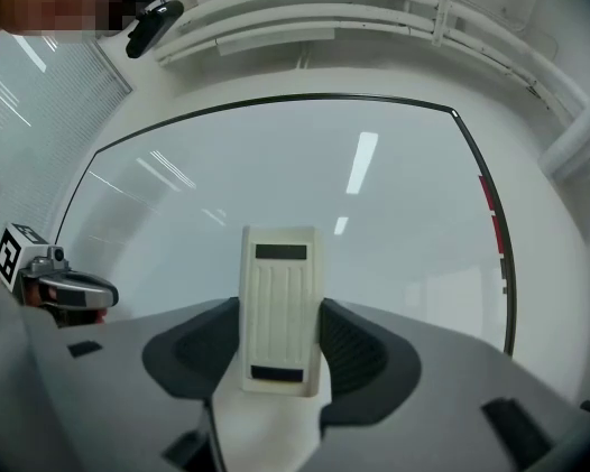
How much distance lies between the white eraser at pixel x=280, y=307 and the surface at x=125, y=213, point to point? No need to be exact.
approx. 38 cm
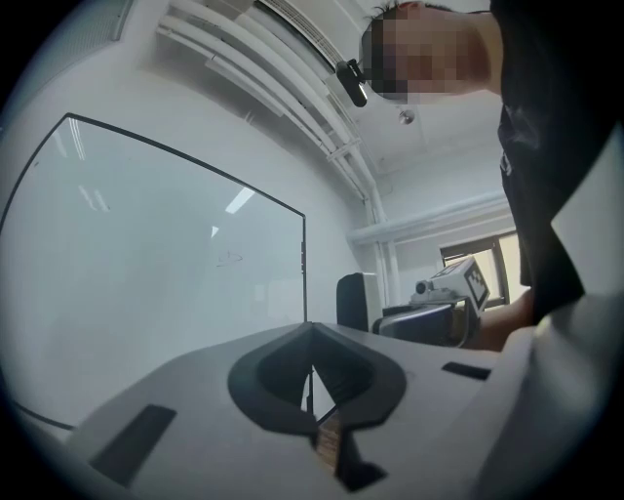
How much distance lies between the surface at x=399, y=179 and the eraser at pixel x=357, y=301, point to point? No need to be exact.
approx. 254 cm
